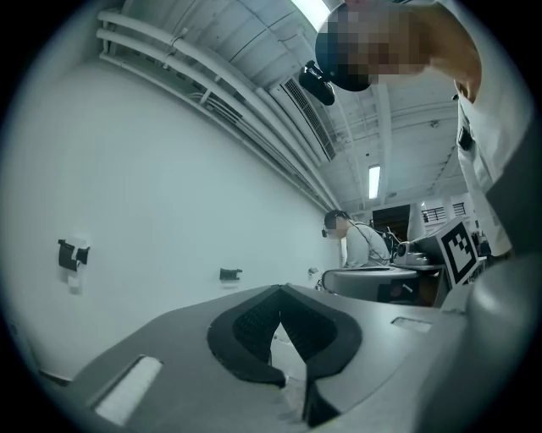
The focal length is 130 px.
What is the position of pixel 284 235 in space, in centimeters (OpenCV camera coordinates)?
(14.1, 25.9, 176.8)

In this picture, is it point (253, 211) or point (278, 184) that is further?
point (278, 184)

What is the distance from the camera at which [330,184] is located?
2.660 m

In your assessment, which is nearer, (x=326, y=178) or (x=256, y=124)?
(x=256, y=124)

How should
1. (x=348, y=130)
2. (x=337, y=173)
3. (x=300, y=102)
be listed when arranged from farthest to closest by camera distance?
(x=337, y=173) → (x=348, y=130) → (x=300, y=102)

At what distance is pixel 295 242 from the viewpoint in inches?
78.52

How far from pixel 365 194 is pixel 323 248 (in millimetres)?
1693

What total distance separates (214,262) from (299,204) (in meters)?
1.785

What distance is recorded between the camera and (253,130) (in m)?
1.313

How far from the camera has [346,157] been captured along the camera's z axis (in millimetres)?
1876

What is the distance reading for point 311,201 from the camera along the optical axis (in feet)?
9.381

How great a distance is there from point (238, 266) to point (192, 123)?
1433 mm

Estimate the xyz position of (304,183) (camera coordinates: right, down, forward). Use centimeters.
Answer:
(57.7, -63.2, 234.7)

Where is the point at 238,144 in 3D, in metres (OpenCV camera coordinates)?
(-0.424, -0.870, 1.368)

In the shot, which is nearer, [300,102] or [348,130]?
[300,102]

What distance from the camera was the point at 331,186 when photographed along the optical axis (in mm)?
2708

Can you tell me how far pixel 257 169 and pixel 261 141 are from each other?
36.4 centimetres

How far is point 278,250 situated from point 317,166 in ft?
4.501

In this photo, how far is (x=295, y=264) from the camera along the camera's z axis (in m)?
1.886

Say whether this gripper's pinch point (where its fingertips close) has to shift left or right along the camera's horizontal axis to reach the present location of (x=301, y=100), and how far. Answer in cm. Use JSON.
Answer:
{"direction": "right", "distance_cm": 25.9}

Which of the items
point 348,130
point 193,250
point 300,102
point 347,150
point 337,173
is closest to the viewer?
point 193,250

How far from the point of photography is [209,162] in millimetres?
1052

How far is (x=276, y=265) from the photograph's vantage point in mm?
1531

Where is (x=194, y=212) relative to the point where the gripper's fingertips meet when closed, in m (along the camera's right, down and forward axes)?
(-0.624, -0.087, 0.785)

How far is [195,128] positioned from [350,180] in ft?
9.108

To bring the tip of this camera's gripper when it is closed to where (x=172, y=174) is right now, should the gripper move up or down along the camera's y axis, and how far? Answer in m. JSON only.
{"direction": "up", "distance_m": 0.373}

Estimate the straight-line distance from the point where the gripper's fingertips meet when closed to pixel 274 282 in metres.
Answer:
1.535
